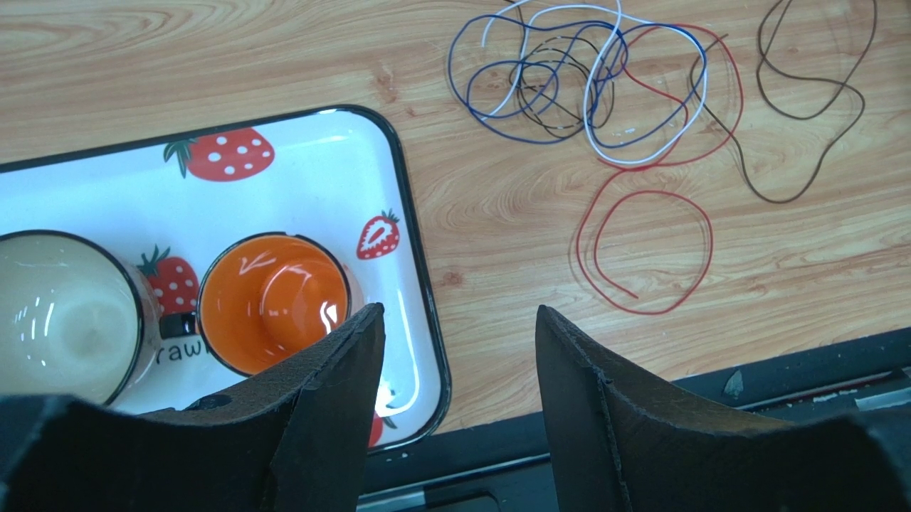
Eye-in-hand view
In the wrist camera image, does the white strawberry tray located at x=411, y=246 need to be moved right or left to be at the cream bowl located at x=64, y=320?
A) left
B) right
A)
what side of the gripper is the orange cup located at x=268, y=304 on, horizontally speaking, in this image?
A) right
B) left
B)
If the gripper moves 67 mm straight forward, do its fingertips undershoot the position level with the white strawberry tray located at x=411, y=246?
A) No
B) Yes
B)
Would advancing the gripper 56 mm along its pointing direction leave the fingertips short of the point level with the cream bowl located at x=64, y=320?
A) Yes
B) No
A)
